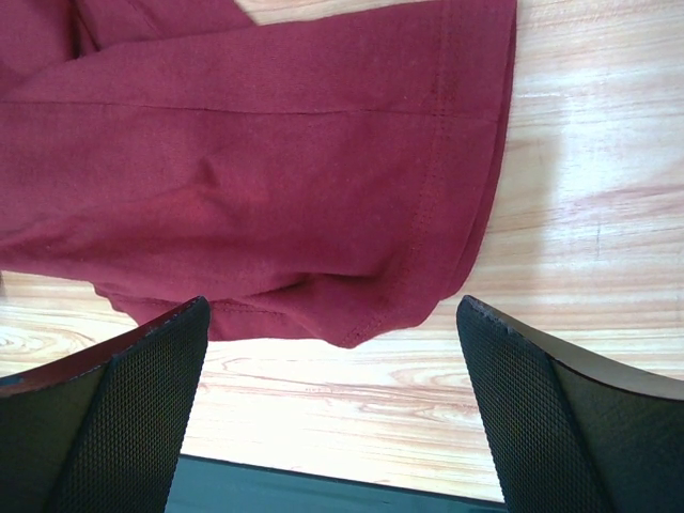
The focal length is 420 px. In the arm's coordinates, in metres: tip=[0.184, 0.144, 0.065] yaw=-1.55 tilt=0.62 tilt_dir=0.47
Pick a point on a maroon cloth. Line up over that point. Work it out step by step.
Maroon cloth: at (295, 173)
Spot straight below the gripper: (359, 275)
Error right in the image ≈ -0.033 m
Error up in the image ≈ 0.042 m
Image right, in the arm's axes = (cos(yaw), sin(yaw)) = (cos(-1.55), sin(-1.55)) = (0.021, -1.000)
Image up, in the arm's axes = (-sin(yaw), cos(yaw)) = (1.000, 0.021)
Move = error right × image right + error up × image up = -0.033 × (0.021, -1.000) + 0.042 × (1.000, 0.021) = (0.041, 0.034) m
Target = tip + move = (0.184, 0.144) + (0.041, 0.034) = (0.225, 0.178) m
Length of the move = √(0.041² + 0.034²) = 0.053 m
Lined up before the move (within 0.02 m)? 0.053 ≥ 0.02, so no
